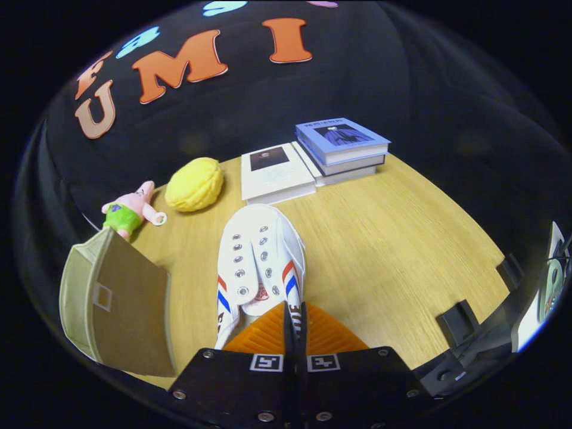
Which object lies further away from the lens, the pink star plush toy seen at (130, 210) or the surface at (333, 261)?
the pink star plush toy seen at (130, 210)
Please tell me the depth of the surface at (185, 183) as seen from the camera.
41.0 centimetres
How far does the wooden table seen at (386, 256) lie from the point of view of this shot?
27.3 centimetres
What's the camera's distance to the yellow round plush seen at (195, 185)?
41.3 centimetres
At what distance from the camera does the white book seen at (275, 173) appear?
46.4 centimetres
